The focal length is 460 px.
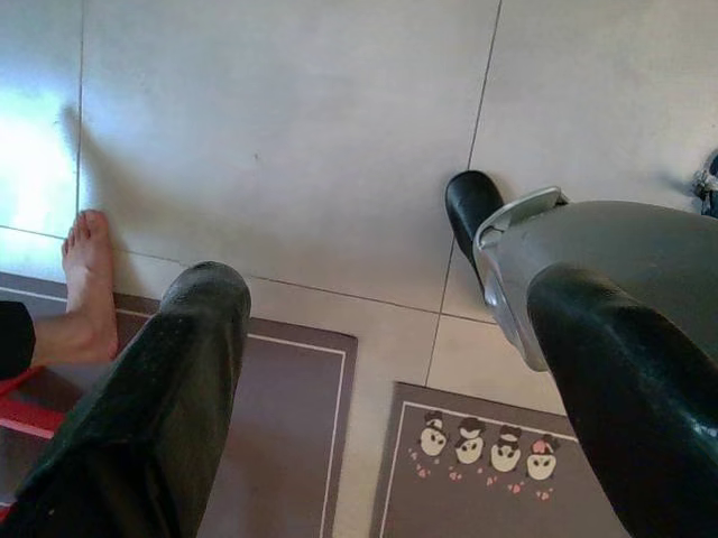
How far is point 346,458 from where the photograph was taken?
69.2cm

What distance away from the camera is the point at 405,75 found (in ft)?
1.893

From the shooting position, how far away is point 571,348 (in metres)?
0.084

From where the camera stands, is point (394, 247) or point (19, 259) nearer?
point (394, 247)

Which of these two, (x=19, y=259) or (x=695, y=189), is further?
(x=19, y=259)

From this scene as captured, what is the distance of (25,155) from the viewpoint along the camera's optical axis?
0.681 m

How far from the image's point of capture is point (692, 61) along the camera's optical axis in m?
0.525

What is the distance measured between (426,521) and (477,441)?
0.511 ft

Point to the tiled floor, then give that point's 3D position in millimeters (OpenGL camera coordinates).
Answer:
[282,135], at (-105, 175, -610)

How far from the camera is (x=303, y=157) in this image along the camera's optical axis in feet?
2.008

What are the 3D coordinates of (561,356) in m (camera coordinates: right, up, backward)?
(0.039, -0.018, -0.090)

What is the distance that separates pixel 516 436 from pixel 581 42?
0.517 metres

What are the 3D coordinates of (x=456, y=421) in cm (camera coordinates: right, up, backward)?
(13.5, -22.2, -65.3)

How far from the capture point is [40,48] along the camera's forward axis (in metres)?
0.654

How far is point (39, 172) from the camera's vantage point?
0.683 meters

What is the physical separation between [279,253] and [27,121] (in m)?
0.424

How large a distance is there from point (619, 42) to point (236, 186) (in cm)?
50.9
